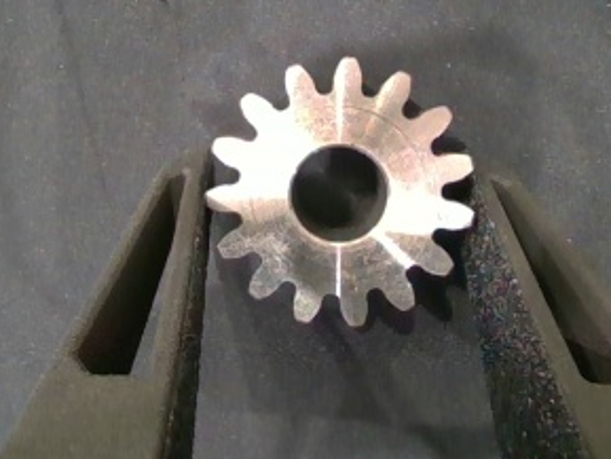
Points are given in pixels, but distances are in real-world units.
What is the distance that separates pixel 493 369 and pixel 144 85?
0.266ft

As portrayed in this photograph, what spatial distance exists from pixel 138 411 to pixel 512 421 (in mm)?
53

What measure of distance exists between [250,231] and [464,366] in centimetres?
5.3

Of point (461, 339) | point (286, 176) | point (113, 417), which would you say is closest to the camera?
point (113, 417)

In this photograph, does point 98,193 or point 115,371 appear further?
point 98,193

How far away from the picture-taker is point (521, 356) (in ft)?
0.305

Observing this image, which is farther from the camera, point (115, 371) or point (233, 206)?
point (233, 206)

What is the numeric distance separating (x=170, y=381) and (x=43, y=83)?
0.266 ft

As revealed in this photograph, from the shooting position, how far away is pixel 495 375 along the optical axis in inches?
4.14

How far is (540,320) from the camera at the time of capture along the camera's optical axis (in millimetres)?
88

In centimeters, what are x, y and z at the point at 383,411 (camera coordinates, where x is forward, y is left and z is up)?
(14.0, -1.5, -3.6)

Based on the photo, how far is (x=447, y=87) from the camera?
0.427ft

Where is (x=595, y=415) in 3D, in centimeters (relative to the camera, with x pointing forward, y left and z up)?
(7.6, -3.1, -2.0)

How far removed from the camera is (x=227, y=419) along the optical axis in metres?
0.141

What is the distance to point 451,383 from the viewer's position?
139 millimetres

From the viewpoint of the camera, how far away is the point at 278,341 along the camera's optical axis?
13.8 cm

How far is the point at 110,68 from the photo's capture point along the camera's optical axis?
0.429 feet

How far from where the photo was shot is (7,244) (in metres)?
0.136

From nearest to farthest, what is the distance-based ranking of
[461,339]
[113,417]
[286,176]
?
[113,417], [286,176], [461,339]

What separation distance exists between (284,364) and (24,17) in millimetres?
86

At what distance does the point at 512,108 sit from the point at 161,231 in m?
0.070

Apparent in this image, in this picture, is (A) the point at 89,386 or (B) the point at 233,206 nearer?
(A) the point at 89,386

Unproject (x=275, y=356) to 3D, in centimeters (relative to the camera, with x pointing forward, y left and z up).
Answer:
(13.8, 0.6, -2.5)
